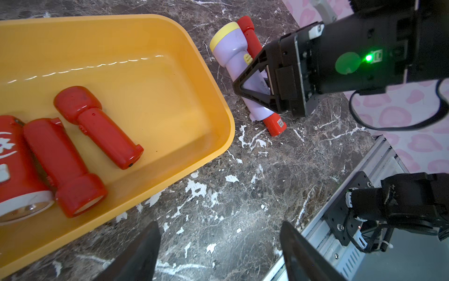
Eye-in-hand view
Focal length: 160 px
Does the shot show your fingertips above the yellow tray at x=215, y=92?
no

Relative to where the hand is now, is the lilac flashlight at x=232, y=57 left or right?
right

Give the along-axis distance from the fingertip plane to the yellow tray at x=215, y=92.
approximately 0.205 meters

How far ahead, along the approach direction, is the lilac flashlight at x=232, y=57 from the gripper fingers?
approximately 0.161 meters

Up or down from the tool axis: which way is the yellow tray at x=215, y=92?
up

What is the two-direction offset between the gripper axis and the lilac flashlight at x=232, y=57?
0.016 meters right / 0.085 meters up

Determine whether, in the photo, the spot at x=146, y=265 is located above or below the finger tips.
below

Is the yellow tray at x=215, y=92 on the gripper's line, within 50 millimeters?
yes

